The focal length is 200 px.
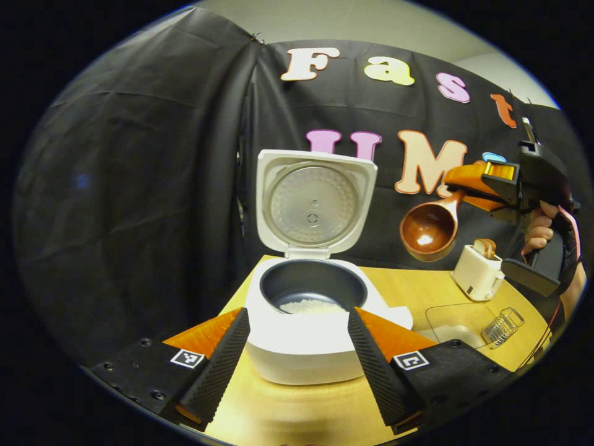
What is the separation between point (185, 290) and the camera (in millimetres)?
554

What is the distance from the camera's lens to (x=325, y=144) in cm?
71.4

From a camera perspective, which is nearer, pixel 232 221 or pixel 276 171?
pixel 276 171

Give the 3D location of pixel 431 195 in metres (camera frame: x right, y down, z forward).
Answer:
(0.523, -0.126, 0.635)

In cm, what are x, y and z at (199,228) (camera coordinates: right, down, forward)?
(-33.7, 1.9, 62.5)

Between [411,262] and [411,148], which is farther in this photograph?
[411,262]

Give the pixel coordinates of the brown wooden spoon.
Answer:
(430, 230)

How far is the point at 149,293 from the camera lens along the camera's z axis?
0.405 m

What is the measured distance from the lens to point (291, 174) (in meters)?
0.355

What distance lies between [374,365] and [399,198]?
0.733 meters

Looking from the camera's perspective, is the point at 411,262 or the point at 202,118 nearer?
the point at 202,118

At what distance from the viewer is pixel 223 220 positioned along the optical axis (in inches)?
27.65

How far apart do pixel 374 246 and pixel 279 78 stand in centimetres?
95.5

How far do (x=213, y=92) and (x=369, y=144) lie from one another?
24.55 inches

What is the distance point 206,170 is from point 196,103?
27.8cm

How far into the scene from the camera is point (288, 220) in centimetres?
40.2

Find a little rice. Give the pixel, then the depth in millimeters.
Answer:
[311, 306], 384 millimeters

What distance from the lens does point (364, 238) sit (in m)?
0.765

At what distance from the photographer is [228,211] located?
719 mm

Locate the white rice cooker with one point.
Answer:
(309,347)
